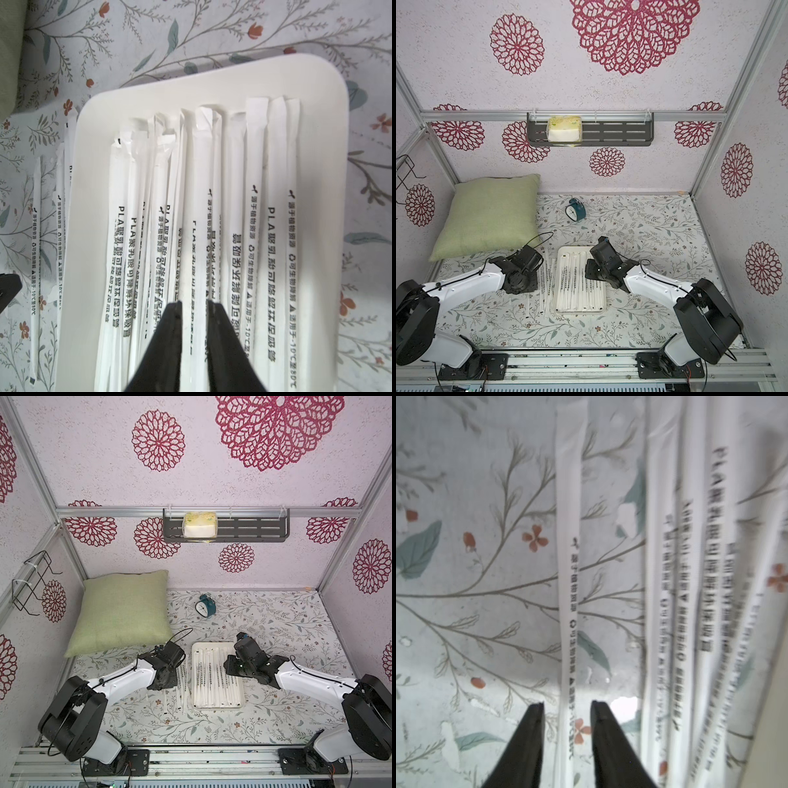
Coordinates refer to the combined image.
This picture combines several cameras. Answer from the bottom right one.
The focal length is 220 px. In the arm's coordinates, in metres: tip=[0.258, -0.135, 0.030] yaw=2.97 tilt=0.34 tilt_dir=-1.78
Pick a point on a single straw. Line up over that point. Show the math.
Single straw: pixel (568, 531)
Where the gripper would land: (573, 686)
Error right in the image ≈ -0.002 m
Error up in the image ≈ 0.074 m
Image right, in the arm's axes = (cos(yaw), sin(yaw)) = (cos(2.97), sin(2.97)) = (-0.985, 0.171)
Image up, in the arm's axes = (-sin(yaw), cos(yaw)) = (-0.171, -0.985)
Move = error right × image right + error up × image up = -0.002 × (-0.985, 0.171) + 0.074 × (-0.171, -0.985) = (-0.011, -0.073) m
Goal = tip + move = (0.258, -0.135) + (-0.011, -0.073) = (0.247, -0.208) m
Length of the move = √((-0.011)² + (-0.073)²) = 0.074 m
Lined up before the move (within 0.02 m)? 0.074 ≥ 0.02, so no
